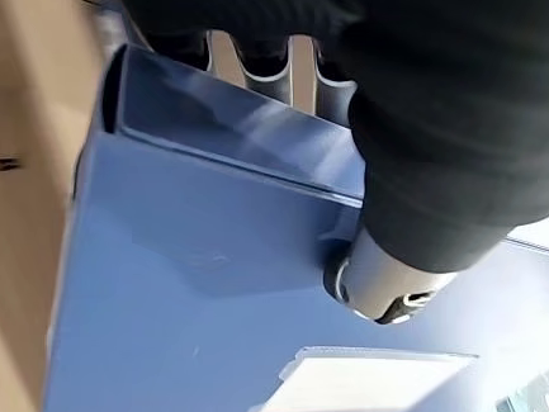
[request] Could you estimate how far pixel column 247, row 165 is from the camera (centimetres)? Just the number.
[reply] 10.2
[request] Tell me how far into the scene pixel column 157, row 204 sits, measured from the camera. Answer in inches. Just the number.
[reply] 4.1
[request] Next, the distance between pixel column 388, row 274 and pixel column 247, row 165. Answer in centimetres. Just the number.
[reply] 4.4
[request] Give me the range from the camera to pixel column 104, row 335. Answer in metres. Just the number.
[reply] 0.130
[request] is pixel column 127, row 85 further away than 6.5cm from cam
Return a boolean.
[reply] True
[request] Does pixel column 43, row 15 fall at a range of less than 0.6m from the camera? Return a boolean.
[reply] True
